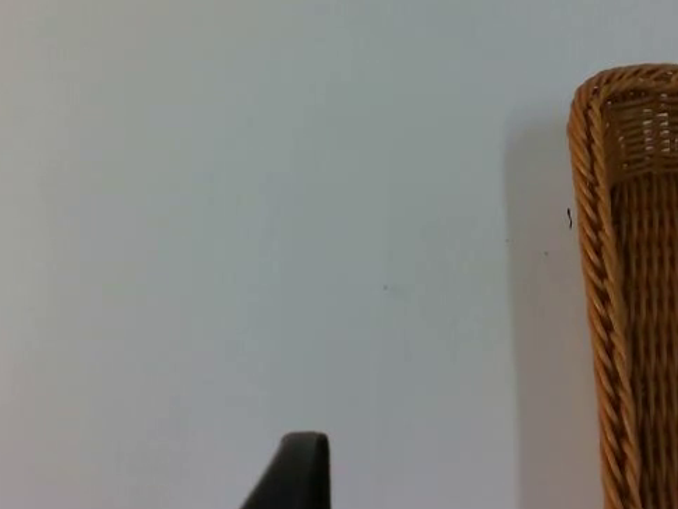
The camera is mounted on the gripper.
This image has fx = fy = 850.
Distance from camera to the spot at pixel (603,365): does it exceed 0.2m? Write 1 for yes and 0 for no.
1
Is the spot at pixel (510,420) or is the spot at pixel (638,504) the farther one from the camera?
spot at pixel (510,420)
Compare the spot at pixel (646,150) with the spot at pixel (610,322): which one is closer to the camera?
spot at pixel (610,322)
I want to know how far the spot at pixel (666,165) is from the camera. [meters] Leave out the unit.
0.465
